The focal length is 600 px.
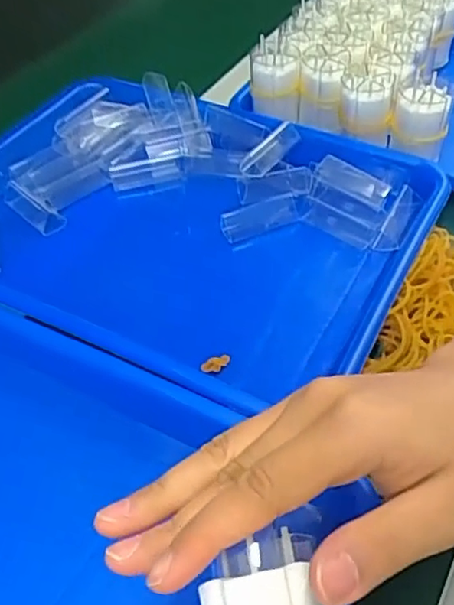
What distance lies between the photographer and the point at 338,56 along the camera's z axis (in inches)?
19.18

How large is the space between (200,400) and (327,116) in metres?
0.276

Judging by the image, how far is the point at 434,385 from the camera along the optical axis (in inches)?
8.65

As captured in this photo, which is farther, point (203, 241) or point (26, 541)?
point (203, 241)

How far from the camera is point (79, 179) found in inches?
19.35

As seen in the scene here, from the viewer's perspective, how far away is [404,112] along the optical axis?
45.6cm

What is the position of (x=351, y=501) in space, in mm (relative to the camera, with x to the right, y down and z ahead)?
(44, 70, 205)

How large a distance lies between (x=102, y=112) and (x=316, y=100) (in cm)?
17.0

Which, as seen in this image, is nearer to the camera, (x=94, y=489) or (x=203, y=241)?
(x=94, y=489)

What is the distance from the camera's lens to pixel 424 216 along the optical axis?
0.424 meters

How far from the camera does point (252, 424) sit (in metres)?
0.221

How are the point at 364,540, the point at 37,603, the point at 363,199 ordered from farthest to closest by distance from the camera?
1. the point at 363,199
2. the point at 37,603
3. the point at 364,540

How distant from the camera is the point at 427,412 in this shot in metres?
0.203

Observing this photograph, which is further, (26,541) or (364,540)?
(26,541)

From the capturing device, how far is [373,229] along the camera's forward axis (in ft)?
1.402

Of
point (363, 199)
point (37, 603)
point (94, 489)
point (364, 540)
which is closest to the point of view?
point (364, 540)

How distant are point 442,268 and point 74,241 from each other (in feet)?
0.842

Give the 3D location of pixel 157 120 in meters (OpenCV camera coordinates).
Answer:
(-0.055, -0.143, 0.503)

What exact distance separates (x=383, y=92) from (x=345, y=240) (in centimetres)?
11.9

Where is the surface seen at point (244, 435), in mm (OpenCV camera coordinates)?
(7, 49, 217)

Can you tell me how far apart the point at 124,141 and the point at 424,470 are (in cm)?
38.5

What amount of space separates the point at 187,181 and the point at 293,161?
0.276ft

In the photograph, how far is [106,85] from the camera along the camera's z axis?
0.528 metres
